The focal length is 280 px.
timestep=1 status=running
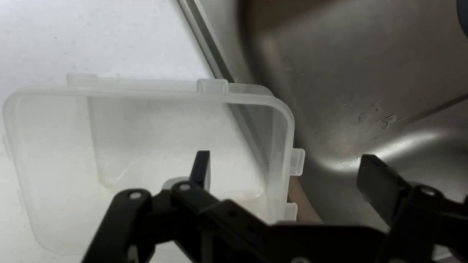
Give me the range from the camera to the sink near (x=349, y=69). 40.9 centimeters
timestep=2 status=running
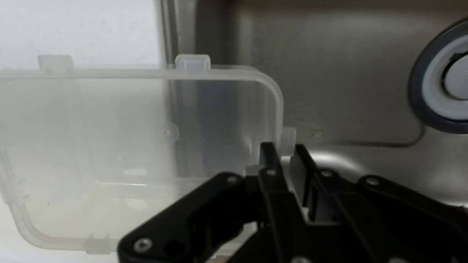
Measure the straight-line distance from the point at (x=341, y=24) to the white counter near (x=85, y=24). 34.1 centimeters
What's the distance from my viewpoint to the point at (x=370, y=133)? 48.5 centimeters
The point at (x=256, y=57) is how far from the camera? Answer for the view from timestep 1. 38.5 centimeters
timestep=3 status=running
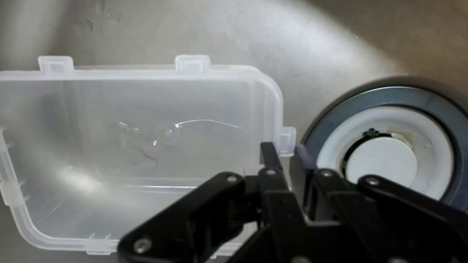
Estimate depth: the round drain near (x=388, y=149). 29.3 centimeters
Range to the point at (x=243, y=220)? 12.4 centimeters
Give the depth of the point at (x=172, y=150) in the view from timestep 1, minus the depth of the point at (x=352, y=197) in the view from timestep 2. 15.2 centimeters
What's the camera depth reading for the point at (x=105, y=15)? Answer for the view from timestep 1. 21.6 centimeters
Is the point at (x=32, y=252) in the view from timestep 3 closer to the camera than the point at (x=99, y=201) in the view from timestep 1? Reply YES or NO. NO
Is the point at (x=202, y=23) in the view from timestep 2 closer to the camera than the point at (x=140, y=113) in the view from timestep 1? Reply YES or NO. NO
